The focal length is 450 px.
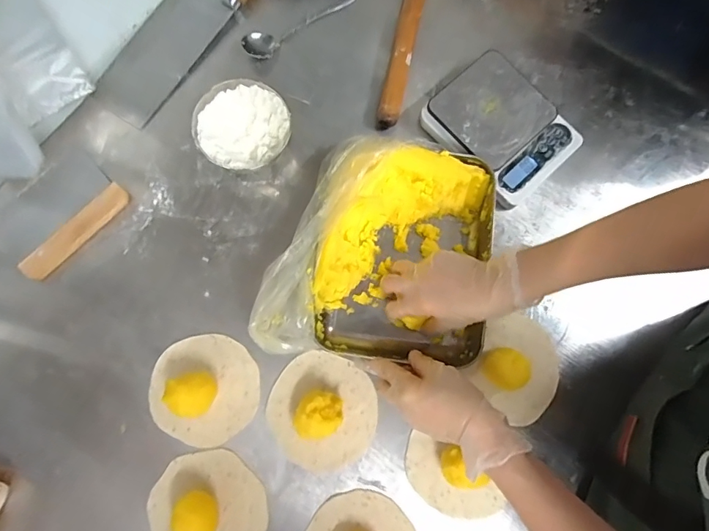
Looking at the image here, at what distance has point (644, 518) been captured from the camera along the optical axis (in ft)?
1.297

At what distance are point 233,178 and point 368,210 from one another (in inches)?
7.01

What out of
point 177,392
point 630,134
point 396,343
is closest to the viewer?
point 177,392

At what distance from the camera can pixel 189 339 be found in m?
0.543

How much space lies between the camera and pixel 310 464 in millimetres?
518

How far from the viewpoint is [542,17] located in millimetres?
648

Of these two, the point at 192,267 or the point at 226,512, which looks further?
the point at 192,267

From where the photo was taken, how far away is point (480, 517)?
1.669 feet

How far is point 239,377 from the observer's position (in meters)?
0.530

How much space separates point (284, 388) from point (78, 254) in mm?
298

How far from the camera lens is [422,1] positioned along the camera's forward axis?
58.9 centimetres

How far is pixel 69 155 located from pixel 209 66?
214 mm

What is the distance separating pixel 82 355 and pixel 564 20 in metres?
0.784

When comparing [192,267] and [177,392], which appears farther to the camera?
[192,267]

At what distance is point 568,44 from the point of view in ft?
2.190

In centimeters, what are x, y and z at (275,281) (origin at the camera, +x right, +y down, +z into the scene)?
(-8.7, 1.7, 49.8)

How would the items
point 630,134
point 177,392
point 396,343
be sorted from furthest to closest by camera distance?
point 630,134 > point 396,343 > point 177,392

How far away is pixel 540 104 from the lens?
56.5cm

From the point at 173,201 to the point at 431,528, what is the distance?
1.638 feet

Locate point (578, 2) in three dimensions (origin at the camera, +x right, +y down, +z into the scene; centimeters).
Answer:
(31.8, -37.4, 64.0)

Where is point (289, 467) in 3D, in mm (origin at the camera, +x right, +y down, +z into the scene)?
(-75, 233, 520)

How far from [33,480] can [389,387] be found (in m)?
0.424
